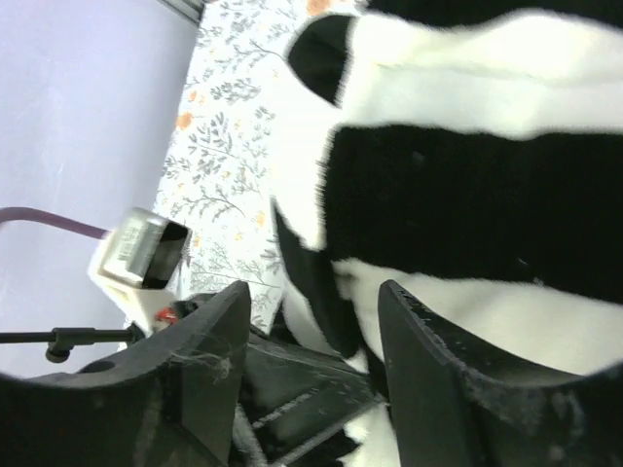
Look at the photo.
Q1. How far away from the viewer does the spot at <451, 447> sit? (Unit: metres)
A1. Around 0.065 m.

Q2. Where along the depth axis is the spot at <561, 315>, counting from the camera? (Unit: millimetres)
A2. Around 136 mm.

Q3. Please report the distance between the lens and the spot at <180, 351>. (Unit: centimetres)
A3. Around 8.4 cm.

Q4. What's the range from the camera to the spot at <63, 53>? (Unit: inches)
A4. Around 22.3 in.

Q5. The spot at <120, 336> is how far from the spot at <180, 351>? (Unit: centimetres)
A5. Around 44.5 cm.

